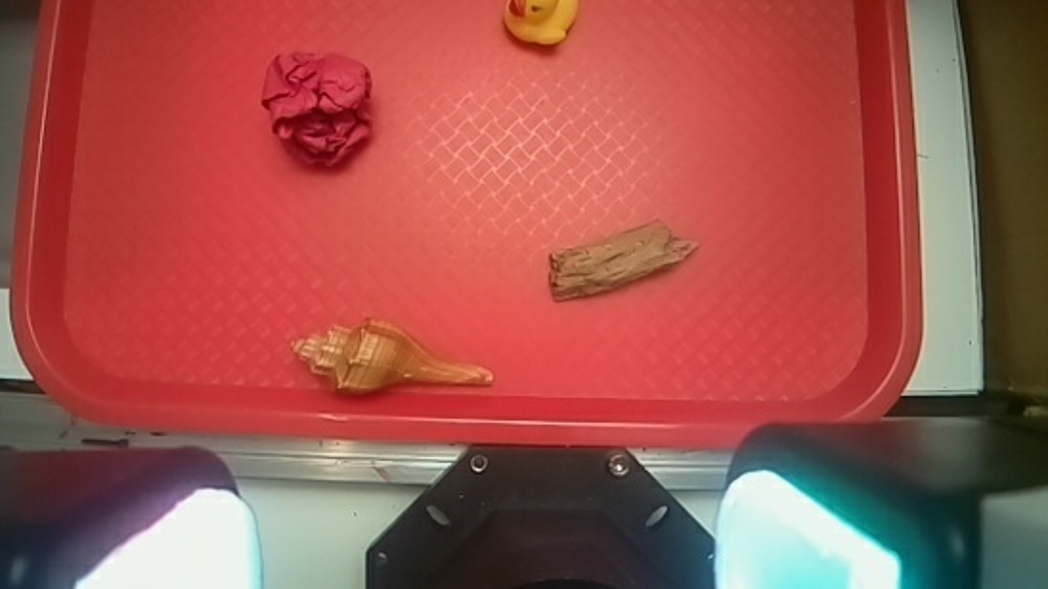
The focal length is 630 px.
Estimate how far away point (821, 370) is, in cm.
29.4
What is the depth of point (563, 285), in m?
0.294
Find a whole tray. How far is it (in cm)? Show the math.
Pixel: (77, 358)
Edges: (29, 109), (910, 138)
Apparent span = sqrt((910 - 29)^2 + (138 - 109)^2) = 881 px
True span: about 42.5 cm
Distance from the camera = focal length * true span / apparent span = 630 * 42.5 / 881 = 30.4 cm
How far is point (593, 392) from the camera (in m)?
0.294
